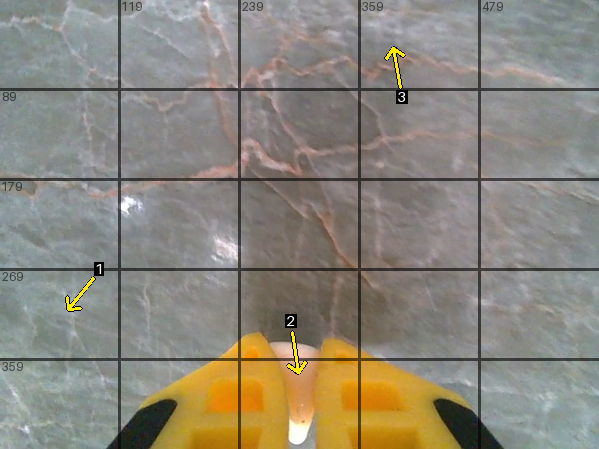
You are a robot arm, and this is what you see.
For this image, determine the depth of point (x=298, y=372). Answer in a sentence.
I'd say 3.7 inches.
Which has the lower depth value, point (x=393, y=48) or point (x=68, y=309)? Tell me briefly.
Looks like point (x=393, y=48).
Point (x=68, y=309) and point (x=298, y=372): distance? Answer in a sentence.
The distance is about 2.6 inches.
